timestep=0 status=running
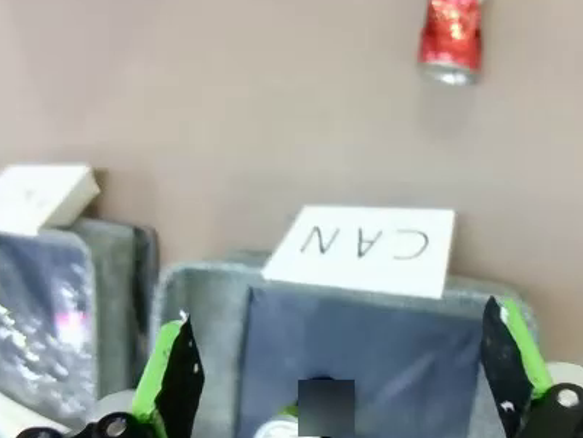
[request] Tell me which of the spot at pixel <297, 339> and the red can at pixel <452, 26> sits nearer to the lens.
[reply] The red can at pixel <452, 26> is nearer.
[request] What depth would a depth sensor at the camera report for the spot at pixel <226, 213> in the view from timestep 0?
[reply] The camera is 0.495 m from the spot at pixel <226, 213> in the view from timestep 0.
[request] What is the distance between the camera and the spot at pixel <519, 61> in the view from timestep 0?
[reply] Looks like 0.410 m.
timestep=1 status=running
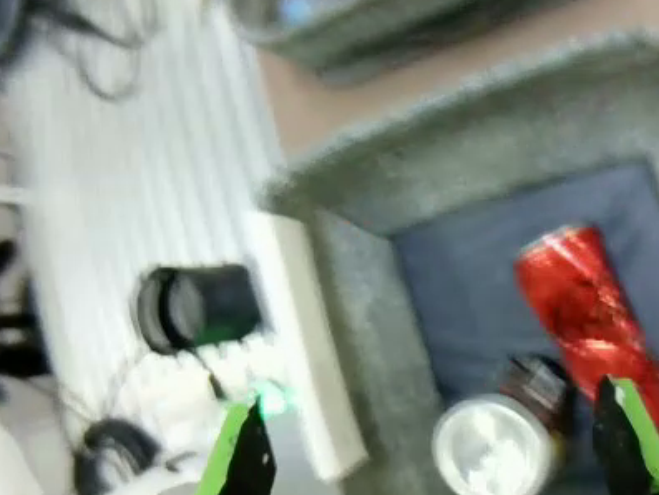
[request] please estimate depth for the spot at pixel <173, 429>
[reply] 0.655 m from the camera.
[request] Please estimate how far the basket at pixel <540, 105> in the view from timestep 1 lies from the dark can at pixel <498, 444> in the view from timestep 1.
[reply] Somewhere around 0.169 m.
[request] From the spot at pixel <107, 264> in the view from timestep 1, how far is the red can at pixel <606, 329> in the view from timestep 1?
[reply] Close to 0.587 m.
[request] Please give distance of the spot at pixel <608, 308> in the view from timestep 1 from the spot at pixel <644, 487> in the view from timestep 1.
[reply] Looks like 0.193 m.
